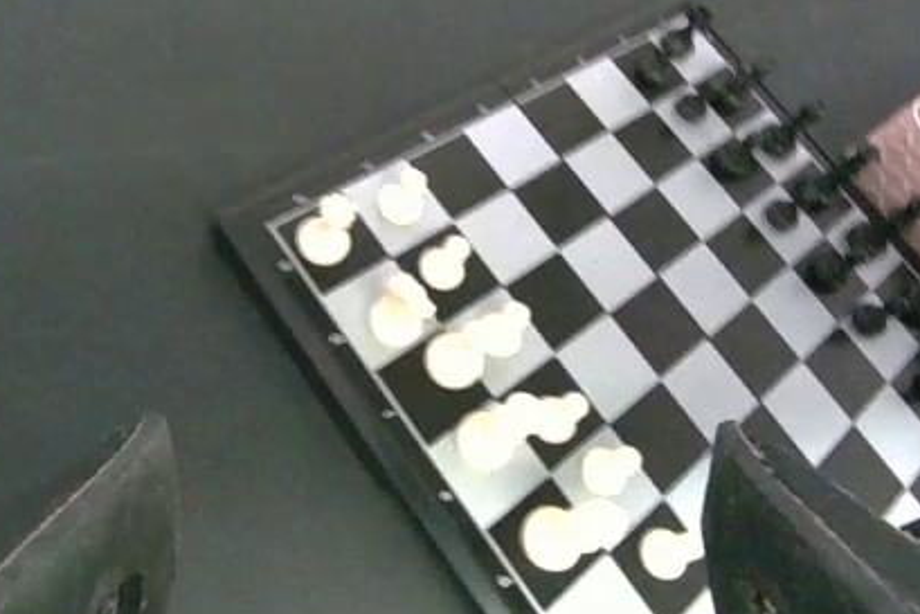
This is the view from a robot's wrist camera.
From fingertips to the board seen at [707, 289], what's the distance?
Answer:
roughly 11.5 inches
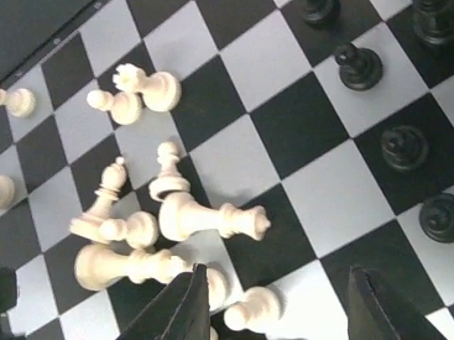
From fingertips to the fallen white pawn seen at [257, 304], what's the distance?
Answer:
roughly 3.2 inches
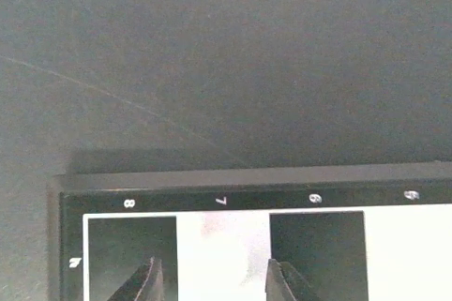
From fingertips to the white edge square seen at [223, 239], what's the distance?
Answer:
roughly 1.2 inches
